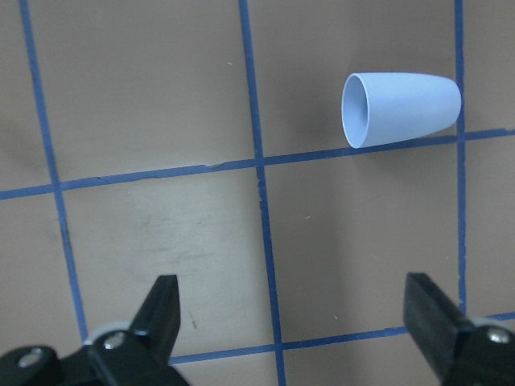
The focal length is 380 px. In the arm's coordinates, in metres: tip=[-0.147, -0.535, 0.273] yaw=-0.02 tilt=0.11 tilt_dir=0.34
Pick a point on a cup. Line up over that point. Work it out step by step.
Cup: at (389, 108)
Going straight down, the gripper lands at: (253, 184)
Gap right in the image ~ 0.130 m
Gap up in the image ~ 0.083 m
Image right, in the arm's axes = (cos(yaw), sin(yaw)) = (cos(-0.02), sin(-0.02)) = (1.000, -0.020)
Image up, in the arm's axes = (-sin(yaw), cos(yaw)) = (0.020, 1.000)
Move = gap right * image right + gap up * image up = 0.130 * (1.000, -0.020) + 0.083 * (0.020, 1.000) = (0.132, 0.080) m
Goal = tip + move = (-0.147, -0.535) + (0.132, 0.080) = (-0.015, -0.455) m
Length of the move = sqrt(0.132**2 + 0.080**2) = 0.154 m
Already lined up (within 0.02 m)? 0.154 >= 0.02, so no
